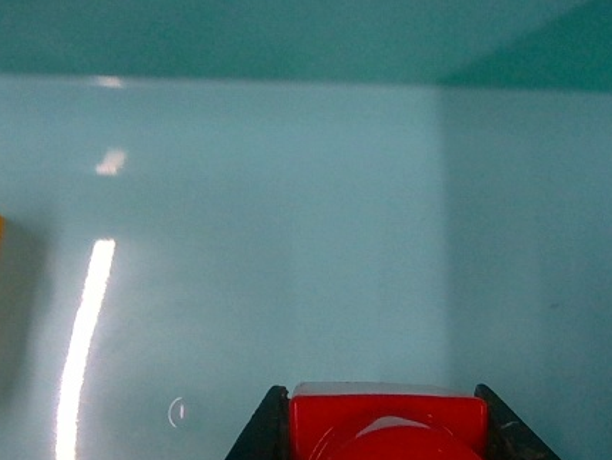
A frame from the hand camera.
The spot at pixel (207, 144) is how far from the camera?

Approximately 7.2 inches.

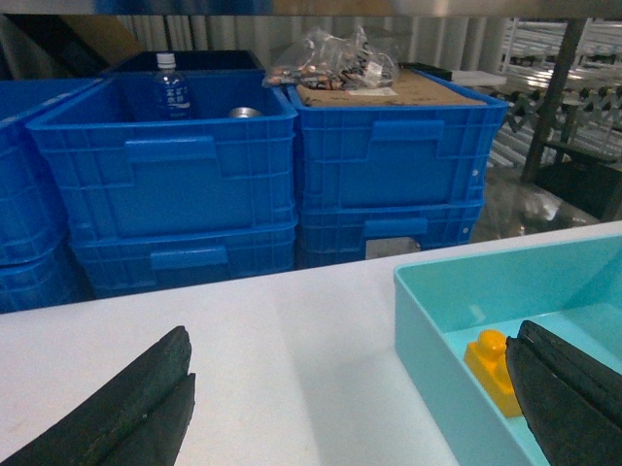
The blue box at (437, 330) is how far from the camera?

Approximately 12.1 inches.

